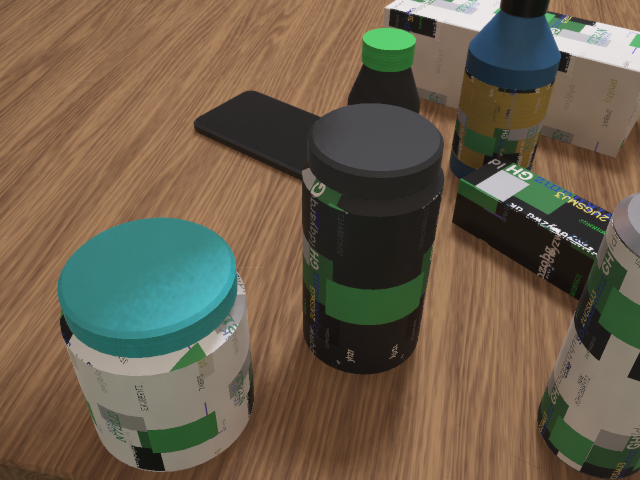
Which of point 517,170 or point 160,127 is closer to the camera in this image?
point 517,170

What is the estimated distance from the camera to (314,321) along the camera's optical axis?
33.9 cm

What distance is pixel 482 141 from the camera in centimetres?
46.0

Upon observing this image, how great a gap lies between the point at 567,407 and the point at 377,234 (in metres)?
0.115

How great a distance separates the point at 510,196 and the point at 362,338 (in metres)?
0.151

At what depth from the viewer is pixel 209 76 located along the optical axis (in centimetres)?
61.1

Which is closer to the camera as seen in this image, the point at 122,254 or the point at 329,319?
the point at 122,254

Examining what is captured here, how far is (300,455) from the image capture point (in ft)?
1.037

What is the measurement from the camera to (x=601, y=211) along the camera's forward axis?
40.3 centimetres

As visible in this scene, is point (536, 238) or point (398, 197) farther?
point (536, 238)

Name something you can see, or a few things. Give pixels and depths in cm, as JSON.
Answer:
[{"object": "jar", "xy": [368, 234], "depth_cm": 28.4}]

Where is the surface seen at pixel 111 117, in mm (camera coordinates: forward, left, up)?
(553, 174, 102)

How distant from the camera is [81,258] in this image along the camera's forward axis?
278 mm

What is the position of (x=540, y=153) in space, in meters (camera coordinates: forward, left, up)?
(0.519, -0.173, 0.068)

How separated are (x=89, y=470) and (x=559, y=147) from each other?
41.1 cm

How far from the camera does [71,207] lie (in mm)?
460

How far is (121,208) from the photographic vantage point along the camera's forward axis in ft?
1.507

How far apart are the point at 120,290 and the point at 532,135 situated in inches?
12.28
